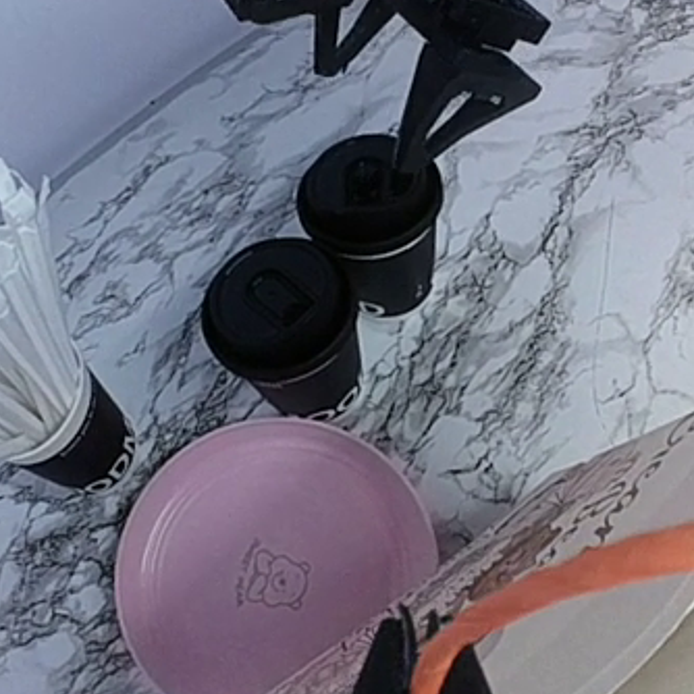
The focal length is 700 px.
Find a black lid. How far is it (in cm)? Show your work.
Pixel: (281, 304)
Edge pixels: (207, 343), (345, 275)
Span in pixels = √((345 - 207)² + (343 - 275)²) = 154 px
Real span ≈ 8.4 cm
Depth = focal length × real span / span in pixels = 700 × 8.4 / 154 = 38.2 cm
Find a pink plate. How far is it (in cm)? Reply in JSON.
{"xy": [281, 532], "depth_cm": 41.2}
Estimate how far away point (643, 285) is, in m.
0.493
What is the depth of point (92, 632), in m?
0.385
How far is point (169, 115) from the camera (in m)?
0.649
